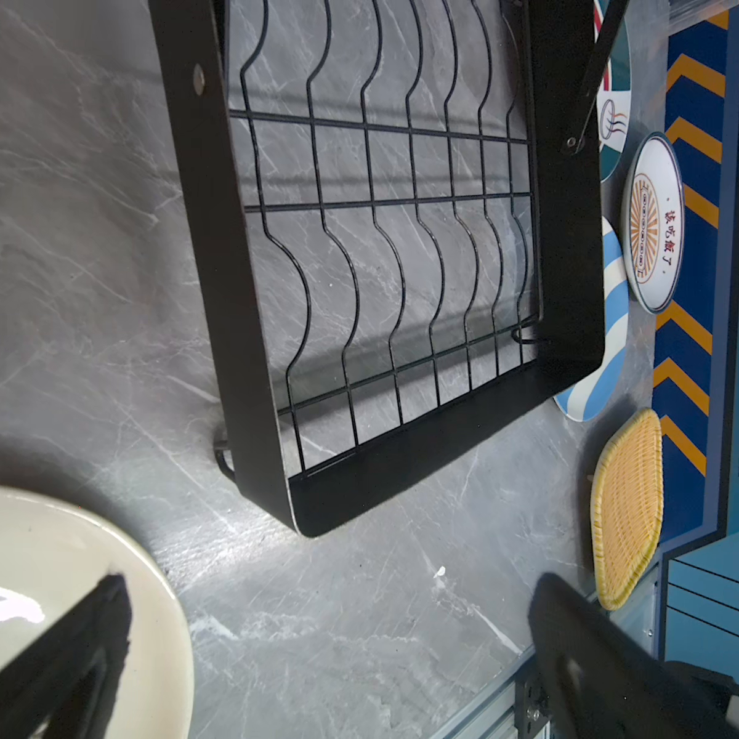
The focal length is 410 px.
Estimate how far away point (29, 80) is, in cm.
15.6
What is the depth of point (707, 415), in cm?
59.7
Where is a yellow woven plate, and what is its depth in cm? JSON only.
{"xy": [629, 486], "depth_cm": 49.9}
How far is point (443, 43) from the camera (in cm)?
28.4
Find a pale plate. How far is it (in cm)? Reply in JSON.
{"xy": [654, 193], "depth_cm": 53.4}
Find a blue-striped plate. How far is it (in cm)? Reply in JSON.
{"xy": [584, 401], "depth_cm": 44.6}
